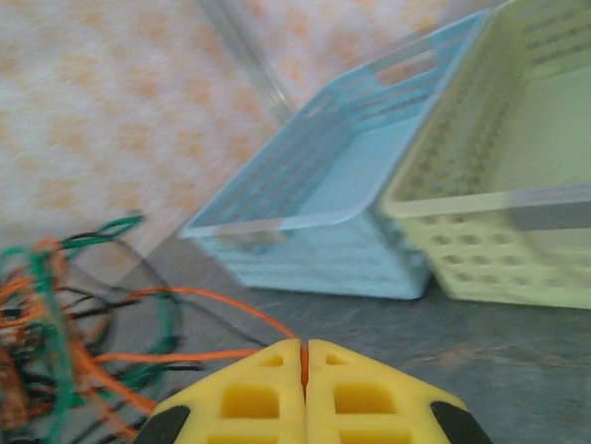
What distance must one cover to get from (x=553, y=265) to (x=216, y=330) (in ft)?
0.892

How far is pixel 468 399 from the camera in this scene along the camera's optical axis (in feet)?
0.601

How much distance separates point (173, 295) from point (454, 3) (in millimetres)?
459

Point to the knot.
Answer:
[43,325]

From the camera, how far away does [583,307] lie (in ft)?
0.592

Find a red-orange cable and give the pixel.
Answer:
[225,300]

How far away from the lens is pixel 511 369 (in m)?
0.182

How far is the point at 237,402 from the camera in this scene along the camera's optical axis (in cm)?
7.3

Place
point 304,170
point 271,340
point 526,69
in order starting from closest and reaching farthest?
point 271,340 → point 526,69 → point 304,170

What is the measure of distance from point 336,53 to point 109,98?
0.363 metres

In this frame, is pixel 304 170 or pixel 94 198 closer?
pixel 304 170

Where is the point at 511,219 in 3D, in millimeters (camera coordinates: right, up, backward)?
(85, 1, -151)

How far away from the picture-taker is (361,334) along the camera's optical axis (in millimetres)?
253

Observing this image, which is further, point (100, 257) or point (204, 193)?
point (204, 193)

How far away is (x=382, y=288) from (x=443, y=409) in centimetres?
19.2

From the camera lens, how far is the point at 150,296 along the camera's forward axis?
49.8 centimetres

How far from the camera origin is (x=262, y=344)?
302 millimetres

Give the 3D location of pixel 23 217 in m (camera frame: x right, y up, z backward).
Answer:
(-0.393, 0.007, -0.569)

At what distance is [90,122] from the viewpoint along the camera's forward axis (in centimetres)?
60.3
